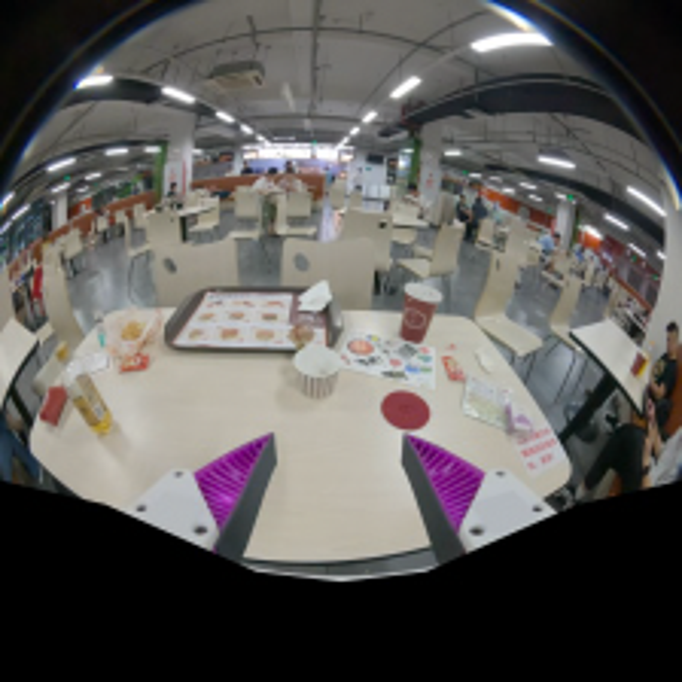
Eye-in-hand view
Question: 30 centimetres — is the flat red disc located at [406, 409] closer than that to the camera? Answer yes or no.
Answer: No.

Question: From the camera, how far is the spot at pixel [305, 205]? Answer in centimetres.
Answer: 370.5 centimetres.

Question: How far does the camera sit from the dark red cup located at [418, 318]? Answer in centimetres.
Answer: 58.1 centimetres.

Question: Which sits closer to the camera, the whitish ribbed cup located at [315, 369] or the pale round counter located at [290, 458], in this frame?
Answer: The pale round counter.

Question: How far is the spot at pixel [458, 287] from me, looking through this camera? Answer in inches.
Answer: 125.4 inches.

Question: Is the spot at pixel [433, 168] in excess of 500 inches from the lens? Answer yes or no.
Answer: No.

